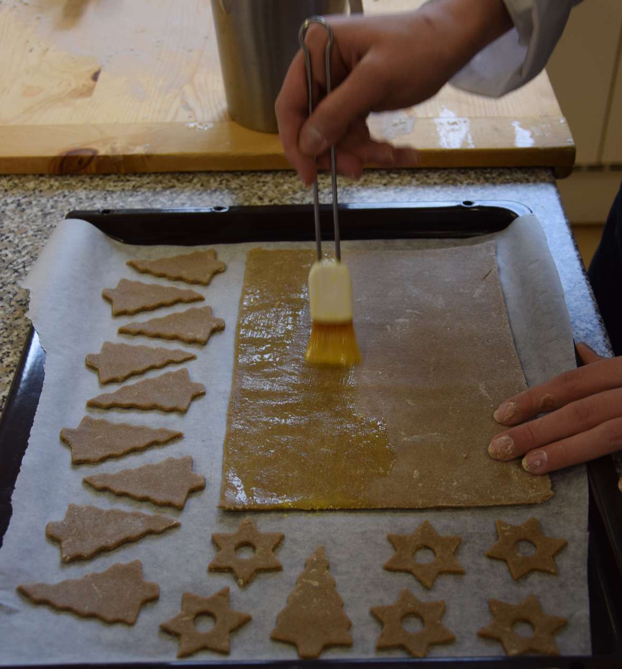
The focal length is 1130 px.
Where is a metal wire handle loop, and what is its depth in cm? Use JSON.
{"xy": [332, 150], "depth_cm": 78.3}
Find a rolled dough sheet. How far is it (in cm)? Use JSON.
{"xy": [381, 396], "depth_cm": 81.0}
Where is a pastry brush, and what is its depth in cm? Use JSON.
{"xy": [327, 267], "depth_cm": 79.4}
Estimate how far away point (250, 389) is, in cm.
81.9
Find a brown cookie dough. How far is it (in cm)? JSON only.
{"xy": [99, 593], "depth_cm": 69.4}
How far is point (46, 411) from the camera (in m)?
0.789
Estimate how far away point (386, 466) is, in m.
0.761
